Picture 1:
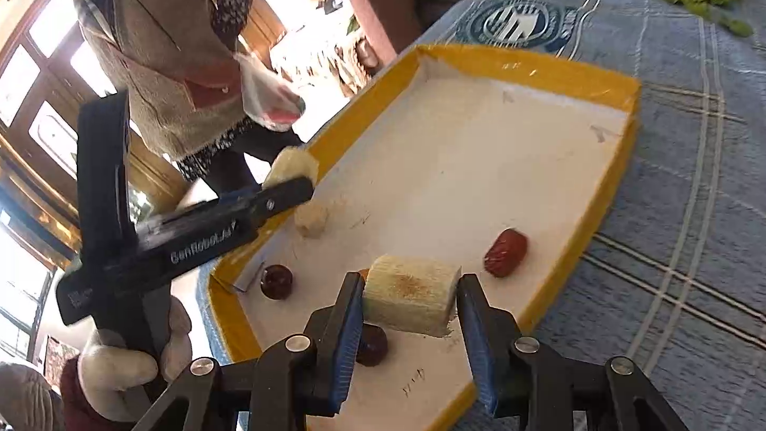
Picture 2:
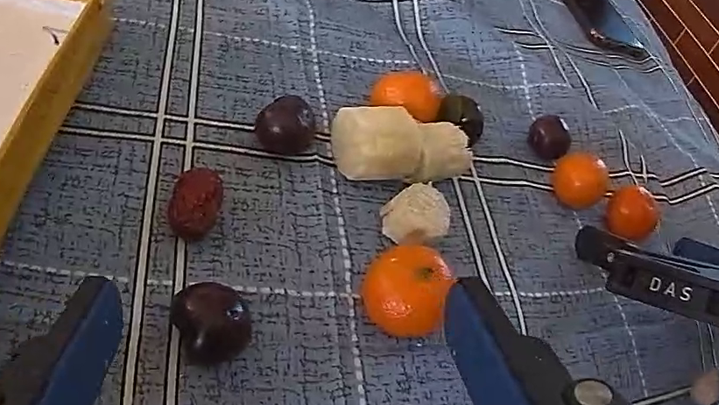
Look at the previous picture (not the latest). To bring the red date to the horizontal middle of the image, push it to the left.
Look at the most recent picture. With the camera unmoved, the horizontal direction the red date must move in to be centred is right.
